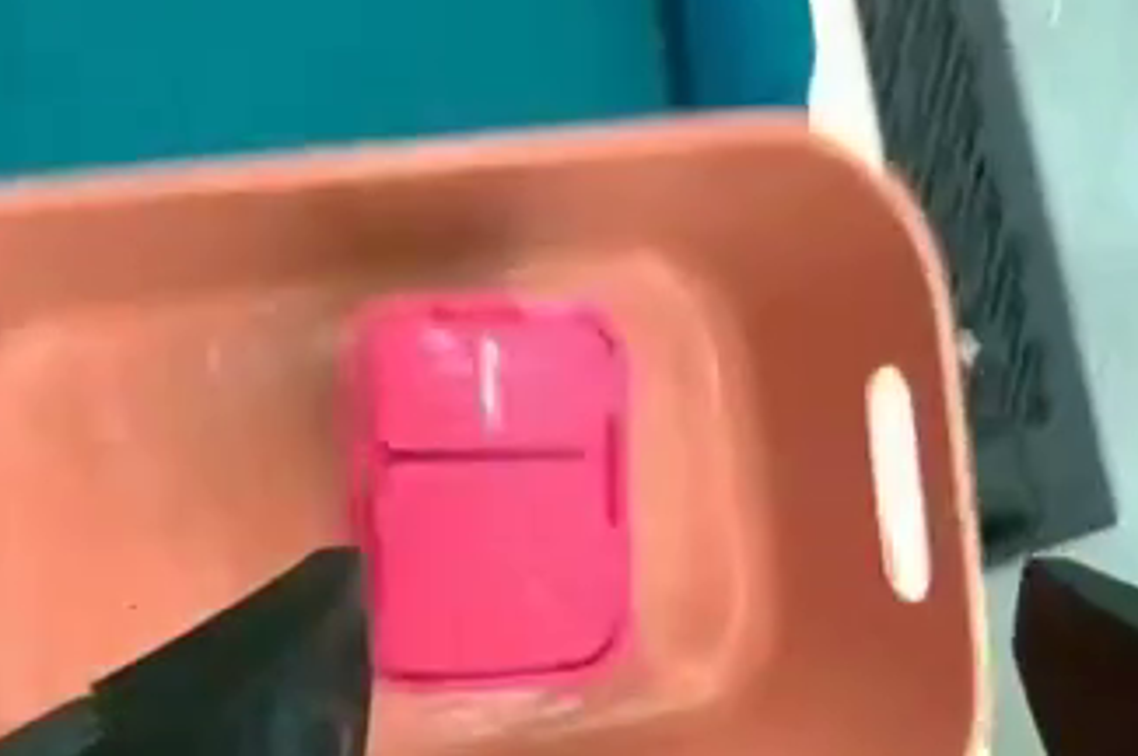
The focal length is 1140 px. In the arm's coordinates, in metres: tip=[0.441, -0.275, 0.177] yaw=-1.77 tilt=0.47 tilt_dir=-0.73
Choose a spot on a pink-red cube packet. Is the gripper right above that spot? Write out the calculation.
Pink-red cube packet: pixel (488, 481)
Going straight down, the gripper lands at: (543, 536)
Gap right in the image ≈ -0.009 m
Gap up in the image ≈ 0.009 m
Image right, in the arm's axes = (cos(yaw), sin(yaw)) = (cos(-1.77), sin(-1.77)) = (-0.198, -0.980)
Image up, in the arm's axes = (-sin(yaw), cos(yaw)) = (0.980, -0.198)
Move = gap right × image right + gap up × image up = -0.009 × (-0.198, -0.980) + 0.009 × (0.980, -0.198) = (0.011, 0.007) m
New position = tip + move = (0.441, -0.275) + (0.011, 0.007) = (0.452, -0.268) m
Distance to move = √(0.011² + 0.007²) = 0.013 m
Lined up (within 0.02 m)? 0.013 < 0.02, so yes
